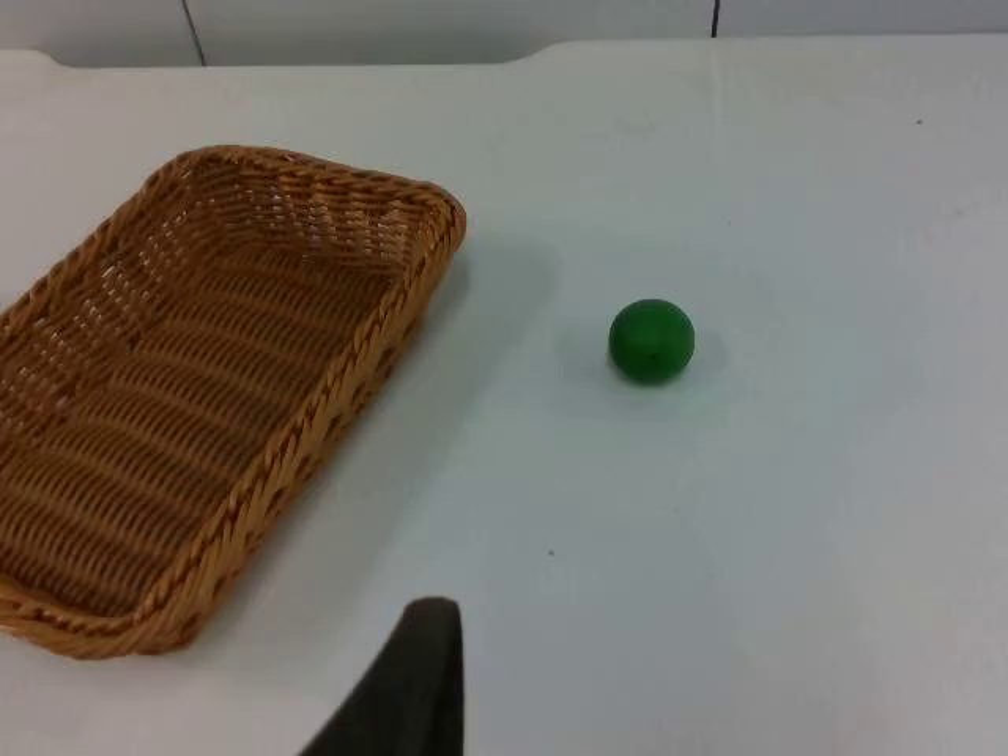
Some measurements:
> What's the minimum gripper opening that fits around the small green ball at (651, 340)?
My estimate is 4.3 cm.
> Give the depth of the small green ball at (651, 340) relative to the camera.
47.7 cm or so.
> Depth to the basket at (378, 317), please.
Roughly 46.0 cm from the viewpoint.
